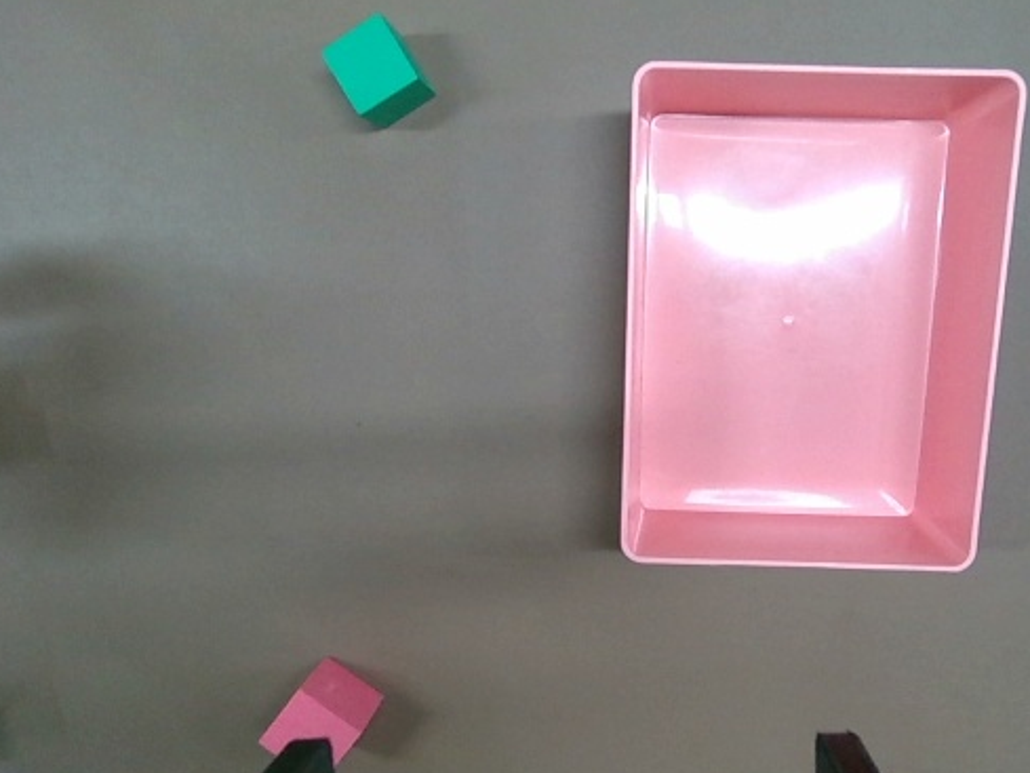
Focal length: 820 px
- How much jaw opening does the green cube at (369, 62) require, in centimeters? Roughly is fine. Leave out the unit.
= 5
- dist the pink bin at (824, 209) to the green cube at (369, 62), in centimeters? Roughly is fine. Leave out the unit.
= 34
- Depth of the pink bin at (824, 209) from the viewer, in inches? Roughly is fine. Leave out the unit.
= 24
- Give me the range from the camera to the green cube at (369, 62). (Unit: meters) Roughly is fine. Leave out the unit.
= 0.55
